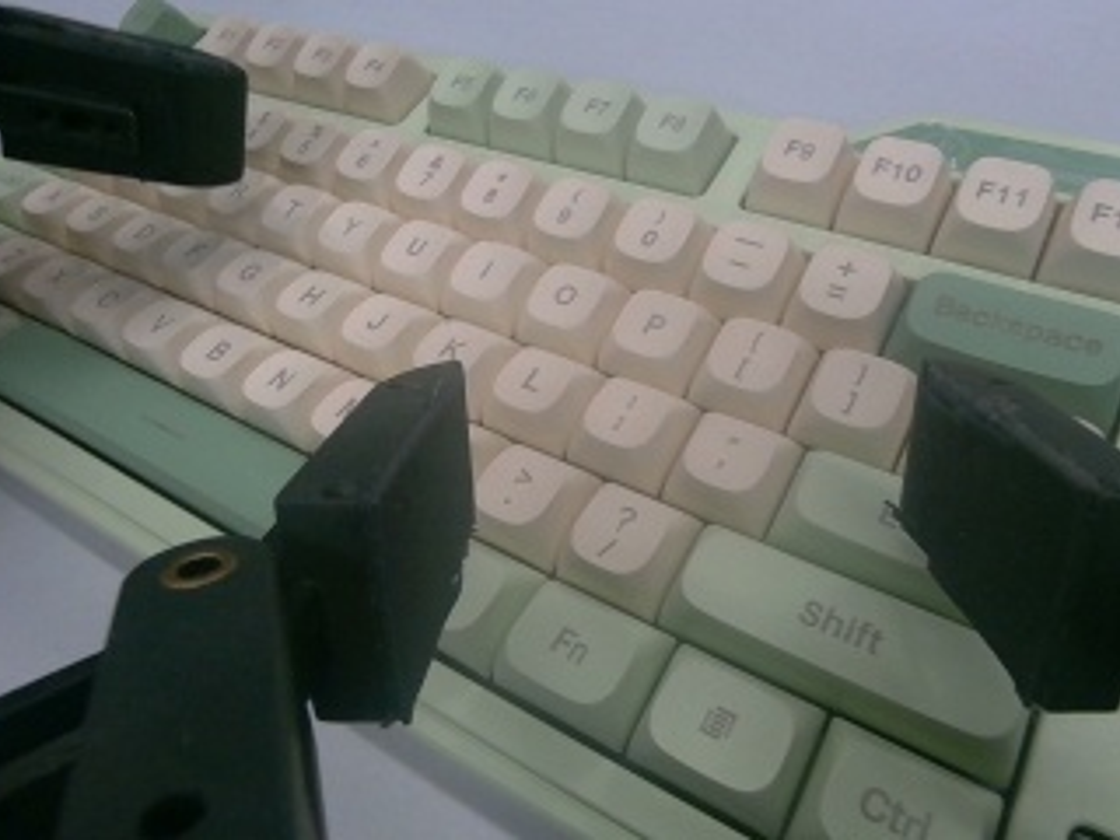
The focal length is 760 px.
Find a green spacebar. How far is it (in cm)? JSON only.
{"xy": [187, 446], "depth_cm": 14.1}
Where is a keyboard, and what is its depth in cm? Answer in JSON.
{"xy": [691, 271], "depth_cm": 14.4}
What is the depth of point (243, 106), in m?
0.15
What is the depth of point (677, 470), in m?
0.12
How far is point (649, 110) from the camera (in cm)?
16.1
